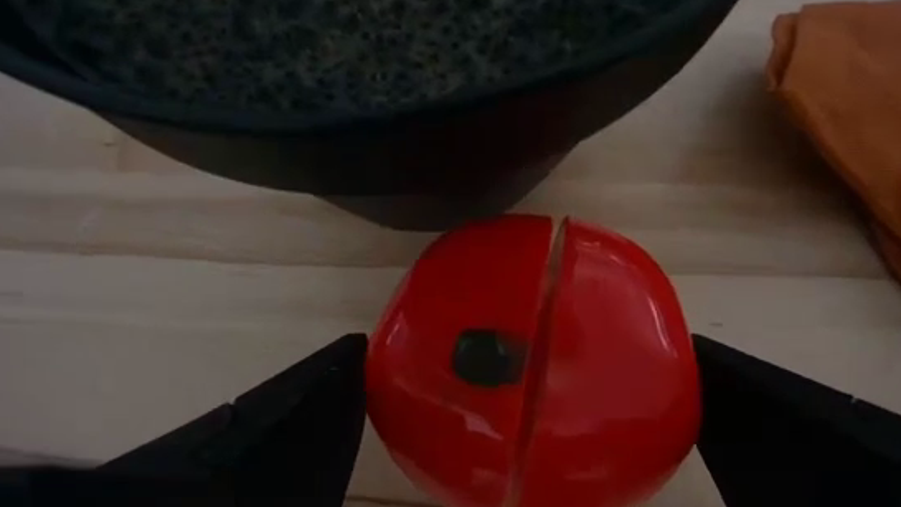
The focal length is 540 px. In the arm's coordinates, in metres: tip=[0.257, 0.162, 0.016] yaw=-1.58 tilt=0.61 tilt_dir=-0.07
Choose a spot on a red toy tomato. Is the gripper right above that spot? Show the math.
Red toy tomato: at (533, 374)
Where the gripper would land: (524, 364)
Error right in the image ≈ -0.001 m
Error up in the image ≈ -0.004 m
Image right, in the arm's axes = (cos(yaw), sin(yaw)) = (cos(-1.58), sin(-1.58)) = (-0.009, -1.000)
Image up, in the arm's axes = (-sin(yaw), cos(yaw)) = (1.000, -0.009)
Move = error right × image right + error up × image up = -0.001 × (-0.009, -1.000) + (-0.004) × (1.000, -0.009) = (-0.004, 0.001) m
New position = tip + move = (0.257, 0.162) + (-0.004, 0.001) = (0.253, 0.163) m
Distance to move = √((-0.004)² + 0.001²) = 0.004 m
Lined up (within 0.02 m)? 0.004 < 0.02, so yes
